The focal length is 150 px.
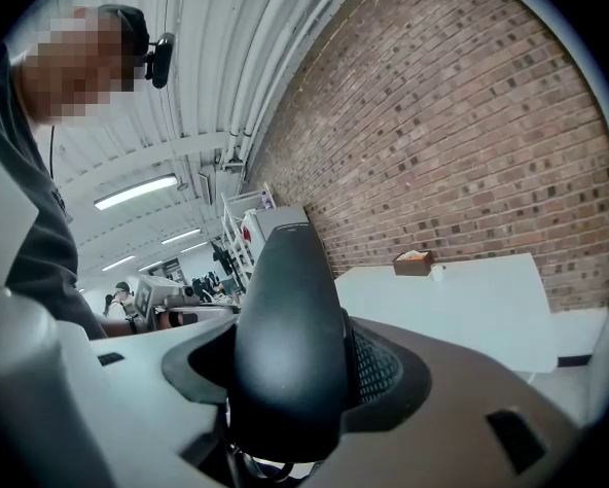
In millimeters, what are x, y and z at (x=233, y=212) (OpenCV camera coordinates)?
(-924, -408, 1871)

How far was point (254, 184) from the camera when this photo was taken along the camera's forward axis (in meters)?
2.53

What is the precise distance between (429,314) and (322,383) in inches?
26.07

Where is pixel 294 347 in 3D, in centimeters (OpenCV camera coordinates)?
(-0.5, 5.6, 7.5)

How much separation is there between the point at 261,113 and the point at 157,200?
282.8cm

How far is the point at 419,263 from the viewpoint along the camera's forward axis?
71.8 centimetres

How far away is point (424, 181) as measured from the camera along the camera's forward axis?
69.5 centimetres

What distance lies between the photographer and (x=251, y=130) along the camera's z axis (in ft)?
4.87

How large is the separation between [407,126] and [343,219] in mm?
812

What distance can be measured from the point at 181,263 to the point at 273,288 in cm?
519.8

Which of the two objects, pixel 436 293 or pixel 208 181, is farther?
pixel 208 181

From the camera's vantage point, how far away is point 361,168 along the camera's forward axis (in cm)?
96.8

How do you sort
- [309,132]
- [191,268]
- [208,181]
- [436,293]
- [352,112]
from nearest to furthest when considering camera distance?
1. [436,293]
2. [352,112]
3. [309,132]
4. [208,181]
5. [191,268]

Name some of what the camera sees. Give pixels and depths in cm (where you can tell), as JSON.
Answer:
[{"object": "table", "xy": [473, 292]}, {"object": "handset", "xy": [284, 335], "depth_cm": 8.0}]

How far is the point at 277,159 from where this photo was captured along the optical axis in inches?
67.19

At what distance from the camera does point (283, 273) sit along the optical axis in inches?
4.18

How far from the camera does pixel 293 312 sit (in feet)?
0.29

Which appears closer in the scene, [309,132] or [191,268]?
[309,132]
